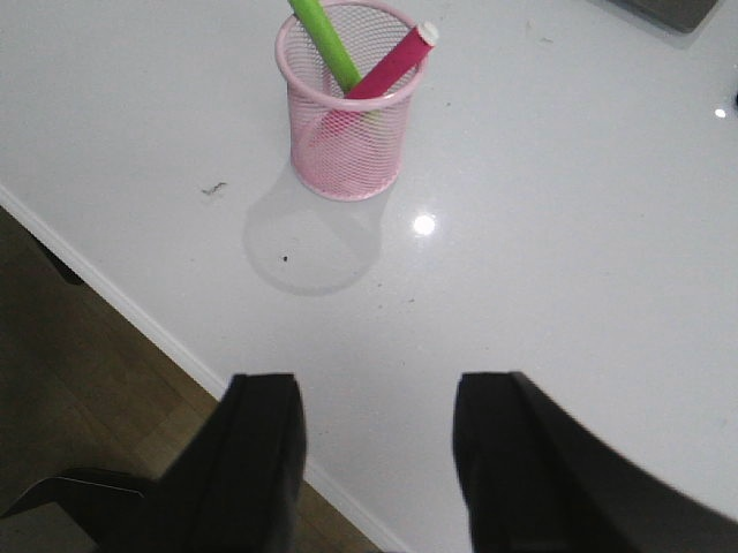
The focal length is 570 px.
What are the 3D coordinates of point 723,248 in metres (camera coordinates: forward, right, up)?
(0.401, 0.251, 0.010)

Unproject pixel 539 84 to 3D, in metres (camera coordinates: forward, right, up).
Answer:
(0.464, 0.141, 0.145)

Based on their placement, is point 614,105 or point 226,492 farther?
point 614,105

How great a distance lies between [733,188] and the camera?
0.427 metres

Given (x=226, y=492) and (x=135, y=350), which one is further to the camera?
(x=135, y=350)

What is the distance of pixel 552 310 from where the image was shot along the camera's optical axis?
0.370 metres

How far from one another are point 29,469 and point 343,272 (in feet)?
2.958

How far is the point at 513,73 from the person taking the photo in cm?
46.8

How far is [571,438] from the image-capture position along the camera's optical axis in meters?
0.087

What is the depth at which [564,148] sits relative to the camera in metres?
0.435

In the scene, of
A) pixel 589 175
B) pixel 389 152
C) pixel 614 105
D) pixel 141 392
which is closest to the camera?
pixel 389 152

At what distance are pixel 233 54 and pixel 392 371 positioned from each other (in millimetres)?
286

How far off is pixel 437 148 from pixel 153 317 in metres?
0.232

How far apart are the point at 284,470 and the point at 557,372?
0.292 m

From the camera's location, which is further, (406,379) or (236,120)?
(236,120)

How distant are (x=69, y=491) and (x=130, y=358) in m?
0.242

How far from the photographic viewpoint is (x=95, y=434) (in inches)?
40.04

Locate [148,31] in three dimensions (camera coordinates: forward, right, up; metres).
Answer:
(0.463, -0.175, 0.187)

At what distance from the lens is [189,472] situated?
0.279 ft

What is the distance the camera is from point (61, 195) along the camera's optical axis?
38.6 centimetres

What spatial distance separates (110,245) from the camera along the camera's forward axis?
0.371m

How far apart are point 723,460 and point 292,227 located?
298mm

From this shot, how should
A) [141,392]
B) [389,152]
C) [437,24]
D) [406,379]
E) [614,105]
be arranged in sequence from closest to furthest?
[406,379] < [389,152] < [614,105] < [437,24] < [141,392]
